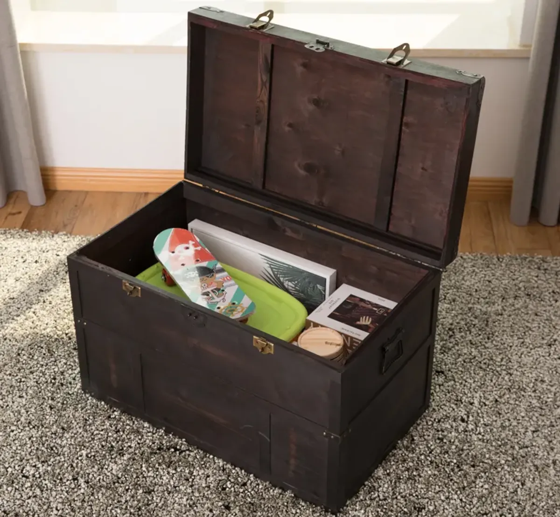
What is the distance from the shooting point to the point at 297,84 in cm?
172

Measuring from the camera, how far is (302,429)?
1577 millimetres

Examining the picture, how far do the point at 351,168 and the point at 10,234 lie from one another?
119 cm

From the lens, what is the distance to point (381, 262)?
1.79 metres

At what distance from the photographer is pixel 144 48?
2465mm

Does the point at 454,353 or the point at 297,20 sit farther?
the point at 297,20

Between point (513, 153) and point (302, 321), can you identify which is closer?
point (302, 321)

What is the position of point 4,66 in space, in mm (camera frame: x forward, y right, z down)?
(2406, -765, -532)

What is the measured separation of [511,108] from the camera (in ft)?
8.30

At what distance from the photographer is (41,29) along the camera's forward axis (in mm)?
2559

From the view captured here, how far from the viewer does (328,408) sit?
152 cm

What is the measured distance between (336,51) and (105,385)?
0.86 metres

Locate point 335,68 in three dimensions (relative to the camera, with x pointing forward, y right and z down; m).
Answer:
(1.65, 0.11, -0.36)

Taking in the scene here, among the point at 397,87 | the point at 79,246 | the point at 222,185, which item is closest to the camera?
the point at 397,87

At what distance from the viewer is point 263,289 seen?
6.20ft

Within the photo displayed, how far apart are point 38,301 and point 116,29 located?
857mm

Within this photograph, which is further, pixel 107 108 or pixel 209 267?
pixel 107 108

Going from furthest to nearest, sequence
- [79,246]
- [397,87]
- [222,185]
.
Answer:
[79,246] → [222,185] → [397,87]

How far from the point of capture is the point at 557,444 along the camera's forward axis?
182 centimetres

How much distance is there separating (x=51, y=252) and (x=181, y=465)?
891 mm

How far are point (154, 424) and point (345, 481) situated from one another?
1.47 ft

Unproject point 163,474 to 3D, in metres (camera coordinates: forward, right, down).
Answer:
(1.74, -0.23, 0.43)

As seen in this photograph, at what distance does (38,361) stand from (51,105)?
3.05 ft
